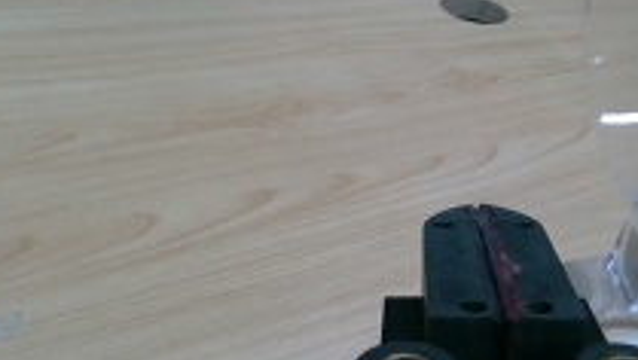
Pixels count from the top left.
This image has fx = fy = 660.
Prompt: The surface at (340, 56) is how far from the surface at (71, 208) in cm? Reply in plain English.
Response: That's roughly 18.0 centimetres.

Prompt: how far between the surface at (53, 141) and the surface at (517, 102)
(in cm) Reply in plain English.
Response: Just about 23.5 centimetres.

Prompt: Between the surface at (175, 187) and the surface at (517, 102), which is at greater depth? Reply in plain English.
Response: The surface at (517, 102) is the more distant one.

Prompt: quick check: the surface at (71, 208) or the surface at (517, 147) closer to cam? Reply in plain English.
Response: The surface at (71, 208), I think.

